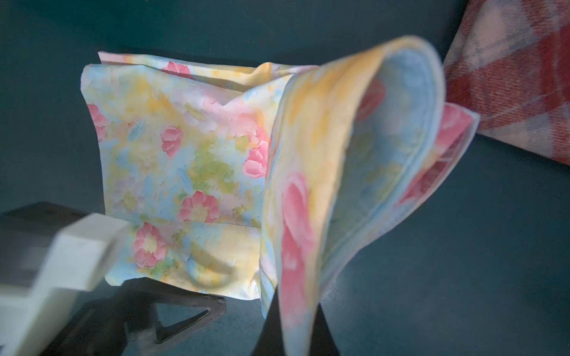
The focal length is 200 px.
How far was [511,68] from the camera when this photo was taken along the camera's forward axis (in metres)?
0.15

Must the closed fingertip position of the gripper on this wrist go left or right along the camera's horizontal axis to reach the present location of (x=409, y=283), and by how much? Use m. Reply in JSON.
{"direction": "right", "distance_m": 0.130}

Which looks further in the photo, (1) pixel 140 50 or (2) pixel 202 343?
(2) pixel 202 343

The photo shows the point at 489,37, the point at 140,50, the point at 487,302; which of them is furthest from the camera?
the point at 140,50

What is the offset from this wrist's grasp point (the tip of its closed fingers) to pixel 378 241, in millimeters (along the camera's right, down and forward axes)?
(96, 20, 123)

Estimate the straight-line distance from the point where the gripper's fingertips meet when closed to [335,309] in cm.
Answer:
17.8

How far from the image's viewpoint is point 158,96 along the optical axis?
218 mm

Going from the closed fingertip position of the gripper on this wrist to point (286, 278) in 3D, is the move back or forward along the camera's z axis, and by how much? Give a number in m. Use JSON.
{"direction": "back", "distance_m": 0.022}

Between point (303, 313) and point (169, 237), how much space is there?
20.5 centimetres

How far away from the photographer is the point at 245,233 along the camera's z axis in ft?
0.72

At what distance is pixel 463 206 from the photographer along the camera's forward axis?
7.91 inches

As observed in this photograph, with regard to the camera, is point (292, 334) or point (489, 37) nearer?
point (292, 334)

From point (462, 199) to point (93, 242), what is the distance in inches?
11.71

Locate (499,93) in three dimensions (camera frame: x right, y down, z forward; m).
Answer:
(0.165, -0.059, 0.158)

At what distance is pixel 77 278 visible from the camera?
0.11 metres

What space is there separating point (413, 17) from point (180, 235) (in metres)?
0.31

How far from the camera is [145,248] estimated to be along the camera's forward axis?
0.685 ft

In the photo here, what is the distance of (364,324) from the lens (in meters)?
0.23

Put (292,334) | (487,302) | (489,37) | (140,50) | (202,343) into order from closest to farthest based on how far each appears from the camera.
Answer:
(292,334), (489,37), (487,302), (140,50), (202,343)

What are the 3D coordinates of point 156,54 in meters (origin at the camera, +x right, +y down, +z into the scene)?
(-0.158, -0.130, 0.233)

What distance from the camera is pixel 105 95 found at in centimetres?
22.1

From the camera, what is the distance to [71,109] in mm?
259

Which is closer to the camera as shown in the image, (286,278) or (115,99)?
(286,278)

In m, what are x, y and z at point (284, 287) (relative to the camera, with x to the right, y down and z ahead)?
(-0.002, 0.038, 0.071)

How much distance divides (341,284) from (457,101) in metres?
0.20

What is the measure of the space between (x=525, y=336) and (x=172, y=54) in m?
0.48

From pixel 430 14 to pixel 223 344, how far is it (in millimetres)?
420
